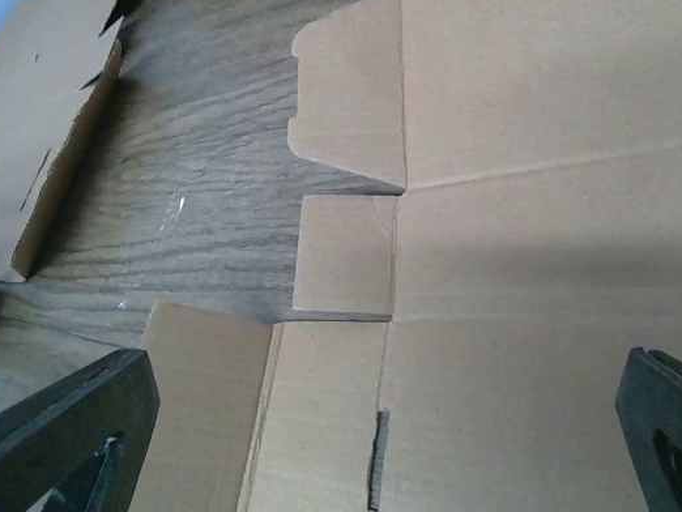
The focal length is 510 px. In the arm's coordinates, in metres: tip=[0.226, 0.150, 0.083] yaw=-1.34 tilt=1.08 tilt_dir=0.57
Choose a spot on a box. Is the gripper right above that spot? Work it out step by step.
Box: at (571, 81)
Spot straight below the gripper: (519, 426)
Error right in the picture ≈ 0.037 m
Error up in the picture ≈ 0.117 m
Picture right, in the arm's axes = (cos(yaw), sin(yaw)) = (cos(-1.34), sin(-1.34)) = (0.229, -0.973)
Picture up, in the arm's axes = (-sin(yaw), cos(yaw)) = (0.973, 0.229)
Move = error right × picture right + error up × picture up = 0.037 × (0.229, -0.973) + 0.117 × (0.973, 0.229) = (0.122, -0.009) m
New position = tip + move = (0.226, 0.150) + (0.122, -0.009) = (0.348, 0.141) m
Distance to move = √(0.122² + (-0.009)²) = 0.122 m
Lined up (within 0.02 m)? 0.122 ≥ 0.02, so no
